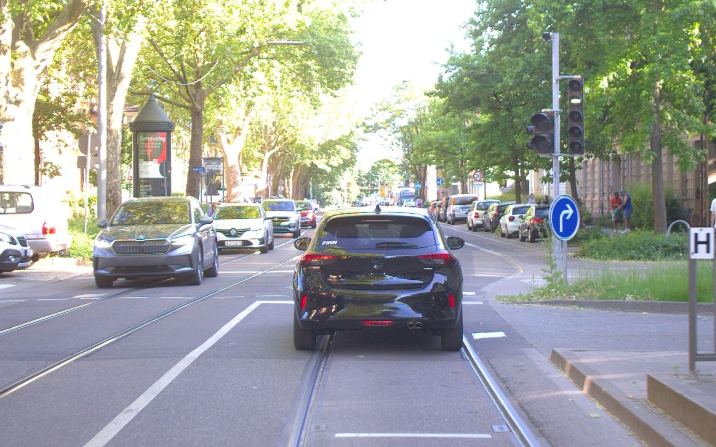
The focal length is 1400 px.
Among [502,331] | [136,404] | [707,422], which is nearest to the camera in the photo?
[707,422]

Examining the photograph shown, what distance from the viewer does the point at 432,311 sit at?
13136mm

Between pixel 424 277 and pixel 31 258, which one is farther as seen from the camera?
pixel 31 258

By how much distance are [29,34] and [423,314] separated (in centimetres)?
2408

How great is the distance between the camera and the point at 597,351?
13.5 meters

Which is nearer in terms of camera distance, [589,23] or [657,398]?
[657,398]

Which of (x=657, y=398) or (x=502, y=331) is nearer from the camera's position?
(x=657, y=398)

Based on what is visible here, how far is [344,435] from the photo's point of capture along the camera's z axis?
9.13 metres

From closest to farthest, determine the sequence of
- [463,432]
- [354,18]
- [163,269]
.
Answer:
1. [463,432]
2. [163,269]
3. [354,18]

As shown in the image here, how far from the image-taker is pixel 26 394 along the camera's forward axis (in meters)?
11.0

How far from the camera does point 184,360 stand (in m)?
13.1

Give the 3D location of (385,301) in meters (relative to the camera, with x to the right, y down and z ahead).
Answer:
(0.25, 0.73, 13.11)

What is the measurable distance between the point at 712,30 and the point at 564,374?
93.5ft

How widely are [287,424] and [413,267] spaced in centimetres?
388

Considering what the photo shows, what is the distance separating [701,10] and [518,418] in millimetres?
25248

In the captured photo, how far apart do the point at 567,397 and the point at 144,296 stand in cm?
1224

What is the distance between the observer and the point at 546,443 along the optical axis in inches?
347

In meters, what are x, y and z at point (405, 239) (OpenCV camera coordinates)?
(0.46, 0.15, 13.30)

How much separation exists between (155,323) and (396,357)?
5.00 meters

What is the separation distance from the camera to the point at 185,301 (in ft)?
68.9

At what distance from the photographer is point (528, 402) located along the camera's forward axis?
1050 cm

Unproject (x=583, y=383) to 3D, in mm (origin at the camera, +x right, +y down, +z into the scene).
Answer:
(1802, 1271, 11162)

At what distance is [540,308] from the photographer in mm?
19255
